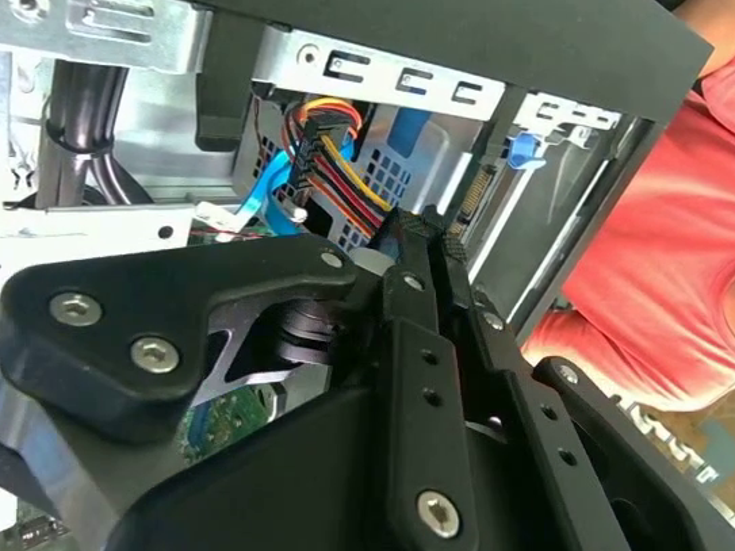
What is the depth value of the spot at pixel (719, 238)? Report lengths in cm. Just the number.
67.8
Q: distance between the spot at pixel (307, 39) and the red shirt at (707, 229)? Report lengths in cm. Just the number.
73.9
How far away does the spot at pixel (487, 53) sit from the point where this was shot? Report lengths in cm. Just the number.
13.6
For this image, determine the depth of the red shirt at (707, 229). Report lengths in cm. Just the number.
68.6
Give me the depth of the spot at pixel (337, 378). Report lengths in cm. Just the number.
11.2
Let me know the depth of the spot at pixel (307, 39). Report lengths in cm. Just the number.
10.4
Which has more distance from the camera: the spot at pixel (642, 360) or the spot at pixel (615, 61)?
spot at pixel (642, 360)
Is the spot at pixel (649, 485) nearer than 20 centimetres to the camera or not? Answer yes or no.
yes
